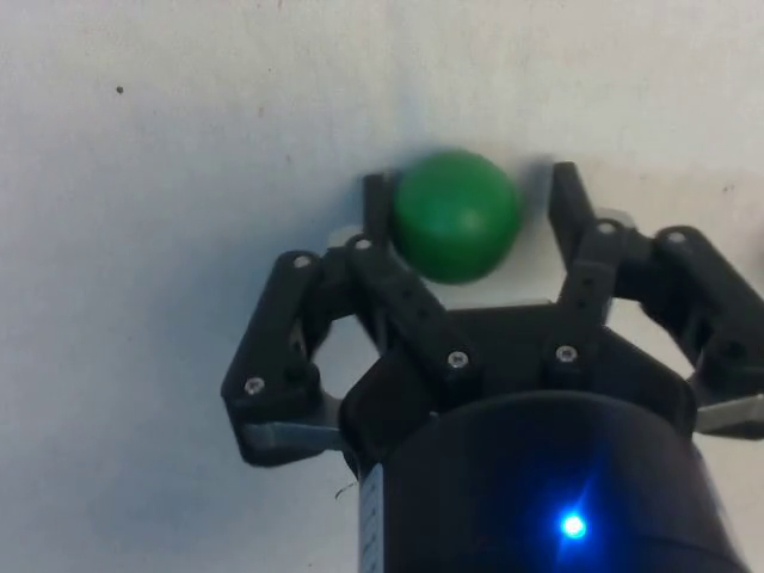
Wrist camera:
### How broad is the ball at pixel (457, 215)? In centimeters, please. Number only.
4.3

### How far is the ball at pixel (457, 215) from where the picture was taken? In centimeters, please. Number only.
22.8

